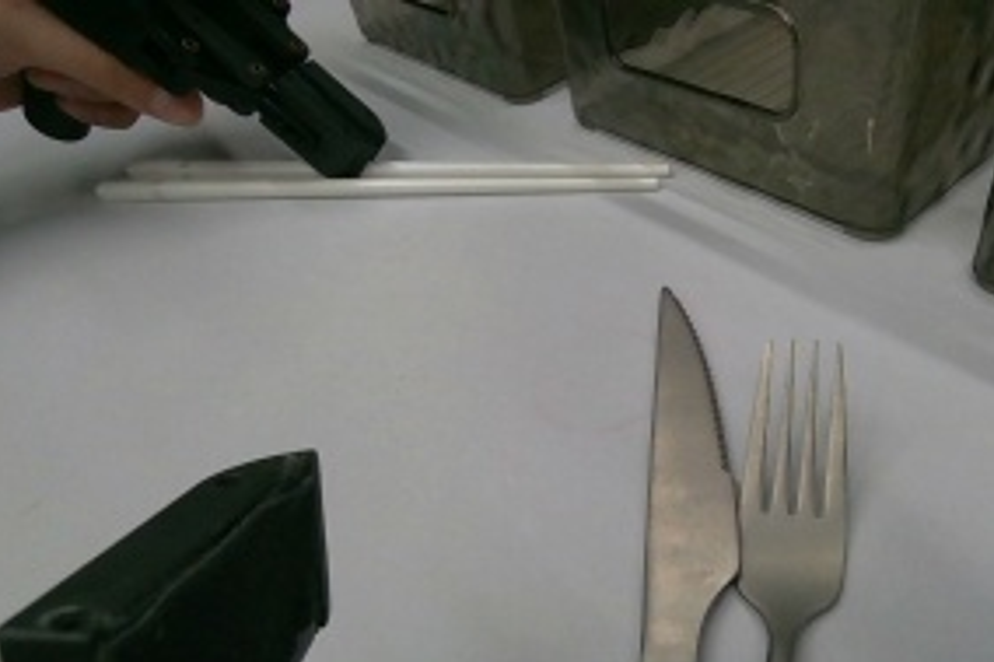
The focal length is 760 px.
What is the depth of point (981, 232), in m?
0.20
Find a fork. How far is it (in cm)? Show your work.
Position in the image: (792, 523)
Edge pixels: (740, 591), (838, 591)
Size in the image = 838 - 740 = 98 px
Physical size ≈ 2.0 cm
Depth = focal length · physical size / size in the image = 760 · 2.0 / 98 = 15.5 cm
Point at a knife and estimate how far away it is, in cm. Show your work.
Position in the image: (691, 499)
Edge pixels: (644, 565), (735, 570)
Size in the image = √((735 - 644)² + (570 - 565)²) = 91 px
Physical size ≈ 2.0 cm
Depth = focal length · physical size / size in the image = 760 · 2.0 / 91 = 16.7 cm
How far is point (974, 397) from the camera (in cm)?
18.5
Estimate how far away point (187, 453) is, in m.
0.22
